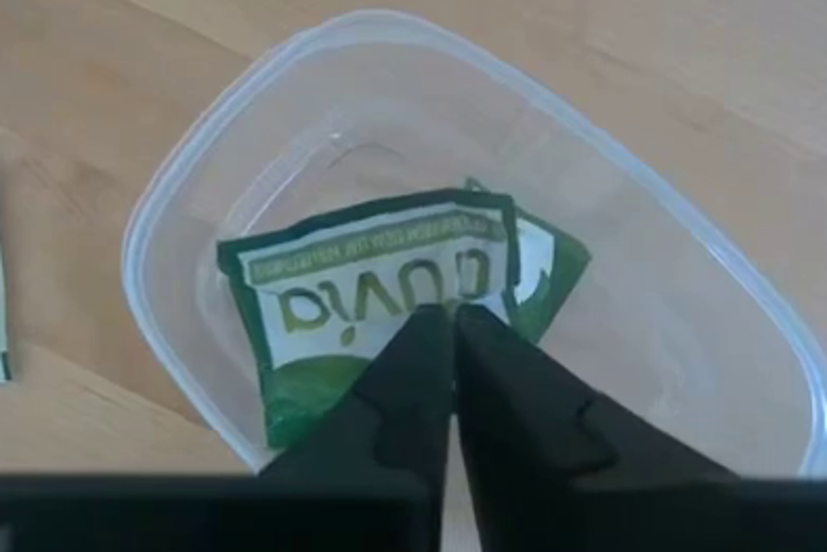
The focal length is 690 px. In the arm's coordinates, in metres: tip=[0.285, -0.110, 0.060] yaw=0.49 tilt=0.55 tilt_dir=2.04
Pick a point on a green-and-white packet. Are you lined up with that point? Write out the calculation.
Green-and-white packet: at (370, 313)
Spot straight below the gripper: (423, 357)
Gap right in the image ≈ -0.012 m
Gap up in the image ≈ 0.007 m
Image right, in the arm's axes = (cos(yaw), sin(yaw)) = (cos(0.49), sin(0.49)) = (0.882, 0.471)
Image up, in the arm's axes = (-sin(yaw), cos(yaw)) = (-0.471, 0.882)
Move = gap right × image right + gap up × image up = -0.012 × (0.882, 0.471) + 0.007 × (-0.471, 0.882) = (-0.014, 0.001) m
New position = tip + move = (0.285, -0.110) + (-0.014, 0.001) = (0.271, -0.109) m
Length of the move = √((-0.014)² + 0.001²) = 0.014 m
Lined up (within 0.02 m)? 0.014 < 0.02, so yes
